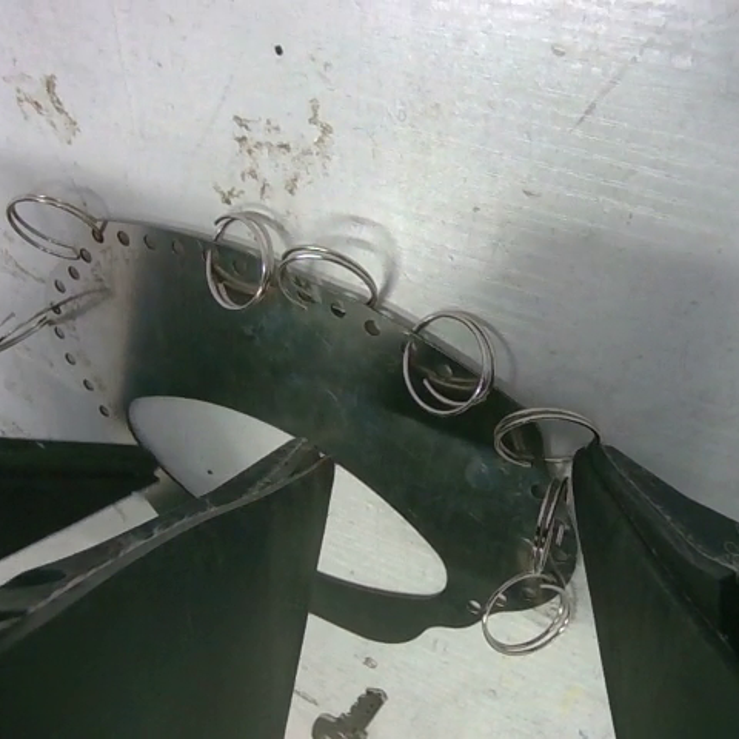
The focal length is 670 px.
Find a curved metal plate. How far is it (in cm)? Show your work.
Location: (297, 365)
Endpoints: (91, 260), (507, 577)
Apparent size = √((507 - 91)² + (577 - 260)²) = 523 px
True size ≈ 14.6 cm
Depth = focal length · true size / apparent size = 670 · 14.6 / 523 = 18.7 cm
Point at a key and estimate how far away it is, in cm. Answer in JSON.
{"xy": [370, 701], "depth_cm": 22.9}
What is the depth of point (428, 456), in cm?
16.9
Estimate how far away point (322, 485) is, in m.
0.143
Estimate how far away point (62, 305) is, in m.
0.203
